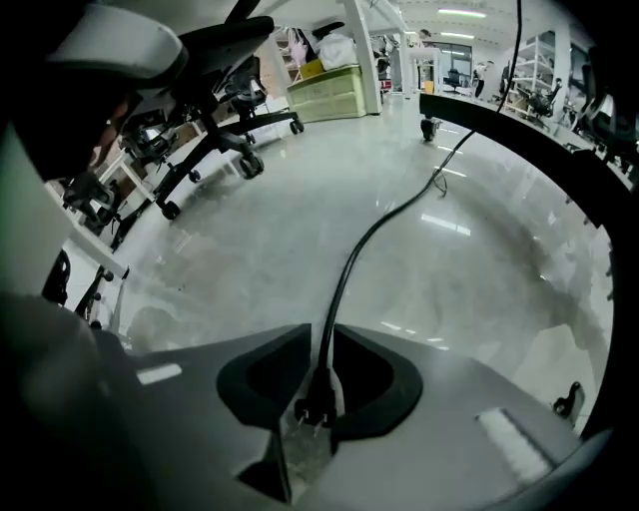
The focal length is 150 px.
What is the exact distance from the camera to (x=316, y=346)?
0.408 ft

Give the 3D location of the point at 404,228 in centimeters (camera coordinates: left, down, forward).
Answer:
(-9.3, -2.7, 15.7)

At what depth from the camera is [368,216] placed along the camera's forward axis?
180 mm

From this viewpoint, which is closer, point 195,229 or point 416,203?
point 416,203

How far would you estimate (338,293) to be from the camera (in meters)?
0.132

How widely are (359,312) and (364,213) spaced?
4.82 inches

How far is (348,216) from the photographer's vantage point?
188 millimetres

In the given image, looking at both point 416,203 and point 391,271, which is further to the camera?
point 416,203

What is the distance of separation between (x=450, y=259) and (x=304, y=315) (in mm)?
153

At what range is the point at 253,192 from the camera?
0.306 meters

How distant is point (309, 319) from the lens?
12.7 cm

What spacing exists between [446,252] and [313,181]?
0.238 m

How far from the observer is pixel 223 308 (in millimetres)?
157

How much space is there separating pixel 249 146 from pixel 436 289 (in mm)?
442

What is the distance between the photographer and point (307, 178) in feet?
0.905

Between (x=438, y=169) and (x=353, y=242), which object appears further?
(x=438, y=169)

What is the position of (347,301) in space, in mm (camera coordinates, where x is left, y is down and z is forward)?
(-22, 45, 129)

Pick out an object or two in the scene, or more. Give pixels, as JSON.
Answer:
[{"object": "cable", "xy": [350, 268]}]
